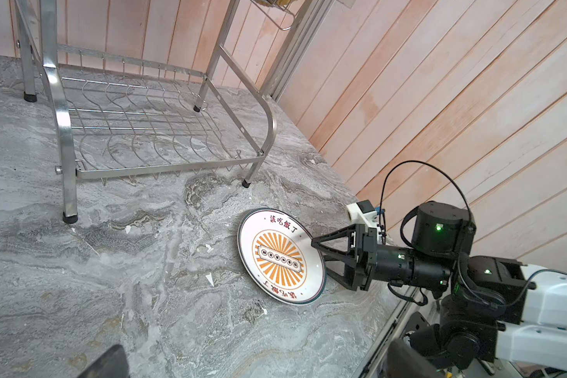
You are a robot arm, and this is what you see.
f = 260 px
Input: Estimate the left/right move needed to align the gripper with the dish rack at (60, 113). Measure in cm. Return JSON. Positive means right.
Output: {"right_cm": -18.6}
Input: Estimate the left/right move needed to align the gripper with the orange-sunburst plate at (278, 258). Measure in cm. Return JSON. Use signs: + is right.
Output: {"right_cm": 4.4}
